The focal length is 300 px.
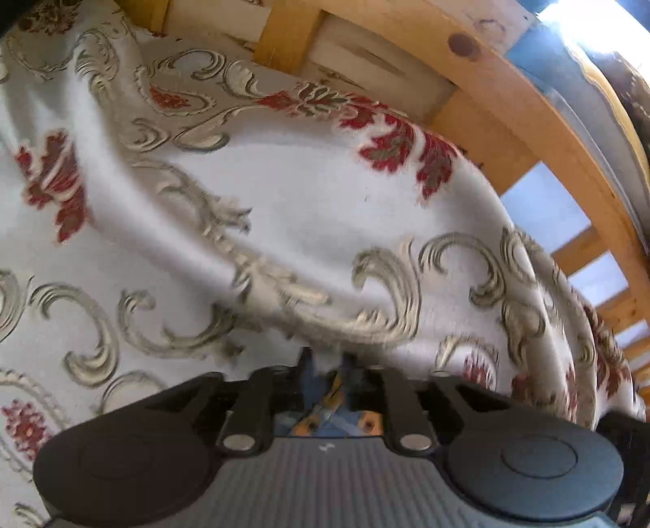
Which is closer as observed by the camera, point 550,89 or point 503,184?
point 550,89

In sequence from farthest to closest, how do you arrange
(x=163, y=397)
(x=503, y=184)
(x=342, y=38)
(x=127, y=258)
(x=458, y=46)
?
(x=503, y=184)
(x=342, y=38)
(x=458, y=46)
(x=127, y=258)
(x=163, y=397)

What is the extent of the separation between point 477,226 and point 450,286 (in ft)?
0.142

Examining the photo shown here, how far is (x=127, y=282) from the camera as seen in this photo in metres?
0.136

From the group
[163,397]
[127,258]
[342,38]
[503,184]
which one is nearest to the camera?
[163,397]

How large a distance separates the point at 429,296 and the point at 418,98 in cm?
21.9

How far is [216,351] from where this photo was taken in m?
0.146

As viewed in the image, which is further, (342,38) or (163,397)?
(342,38)

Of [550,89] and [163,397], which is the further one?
[550,89]

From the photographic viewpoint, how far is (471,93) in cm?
22.5

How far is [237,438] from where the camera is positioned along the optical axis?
2.30 inches

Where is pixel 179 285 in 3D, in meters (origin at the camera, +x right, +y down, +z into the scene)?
(-0.078, 0.001, 0.145)

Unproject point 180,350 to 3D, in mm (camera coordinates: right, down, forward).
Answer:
(-75, 34, 138)

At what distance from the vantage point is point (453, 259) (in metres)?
0.168

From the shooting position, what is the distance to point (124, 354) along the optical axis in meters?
0.125

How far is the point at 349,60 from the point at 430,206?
202mm

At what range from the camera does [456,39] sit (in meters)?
0.190

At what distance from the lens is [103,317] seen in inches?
4.97

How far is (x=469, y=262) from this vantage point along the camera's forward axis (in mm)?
170

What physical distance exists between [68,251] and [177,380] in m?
0.101

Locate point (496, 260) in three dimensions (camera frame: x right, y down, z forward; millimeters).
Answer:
(106, -14, 169)

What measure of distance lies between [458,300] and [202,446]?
6.04 inches

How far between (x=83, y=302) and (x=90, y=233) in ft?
0.132
